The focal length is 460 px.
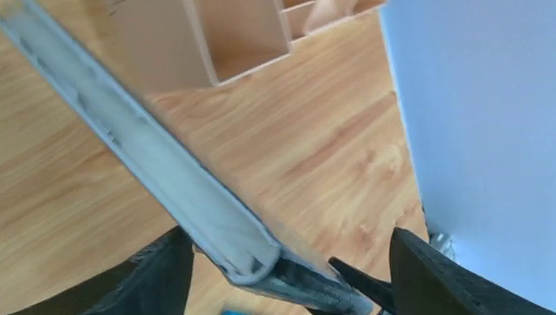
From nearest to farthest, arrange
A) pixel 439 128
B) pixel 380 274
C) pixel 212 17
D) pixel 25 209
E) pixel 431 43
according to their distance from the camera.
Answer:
pixel 25 209 → pixel 212 17 → pixel 380 274 → pixel 431 43 → pixel 439 128

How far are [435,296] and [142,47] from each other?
0.29 metres

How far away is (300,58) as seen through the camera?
501 mm

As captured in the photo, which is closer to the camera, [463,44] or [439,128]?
[463,44]

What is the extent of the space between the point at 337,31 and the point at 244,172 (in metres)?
0.22

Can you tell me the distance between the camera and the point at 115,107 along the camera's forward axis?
0.13 m

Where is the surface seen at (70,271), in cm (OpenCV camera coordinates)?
(-14.5, 8.0, 32.4)

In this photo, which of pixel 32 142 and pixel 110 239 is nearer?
pixel 32 142

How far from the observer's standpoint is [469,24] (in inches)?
24.70

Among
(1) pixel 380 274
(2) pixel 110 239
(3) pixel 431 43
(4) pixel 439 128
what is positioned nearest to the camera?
(2) pixel 110 239

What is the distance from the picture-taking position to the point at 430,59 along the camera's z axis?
682 millimetres

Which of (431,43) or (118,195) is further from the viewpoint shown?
(431,43)

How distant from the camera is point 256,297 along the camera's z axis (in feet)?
1.49

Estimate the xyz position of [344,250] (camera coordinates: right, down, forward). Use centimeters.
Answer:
(8.2, 11.5, 56.5)

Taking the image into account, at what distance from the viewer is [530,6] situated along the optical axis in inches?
22.48

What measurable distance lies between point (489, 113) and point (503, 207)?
160 mm

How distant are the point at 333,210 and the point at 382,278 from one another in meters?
0.16

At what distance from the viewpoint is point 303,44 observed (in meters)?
0.50

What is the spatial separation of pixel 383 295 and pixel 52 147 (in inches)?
9.30

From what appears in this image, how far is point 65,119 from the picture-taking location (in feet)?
1.06

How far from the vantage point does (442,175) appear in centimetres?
75.9

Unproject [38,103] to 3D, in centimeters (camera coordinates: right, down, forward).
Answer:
(-15.7, -3.5, 31.0)

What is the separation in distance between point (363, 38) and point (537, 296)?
528mm
